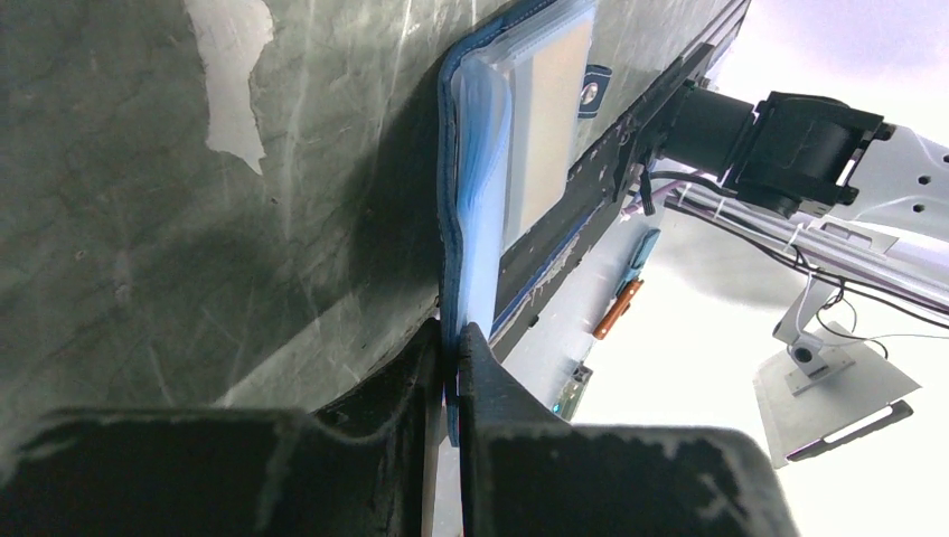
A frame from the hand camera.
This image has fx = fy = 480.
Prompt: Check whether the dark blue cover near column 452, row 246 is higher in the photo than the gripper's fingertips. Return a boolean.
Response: True

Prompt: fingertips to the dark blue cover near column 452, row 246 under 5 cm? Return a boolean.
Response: True

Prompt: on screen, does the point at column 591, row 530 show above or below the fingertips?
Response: Below

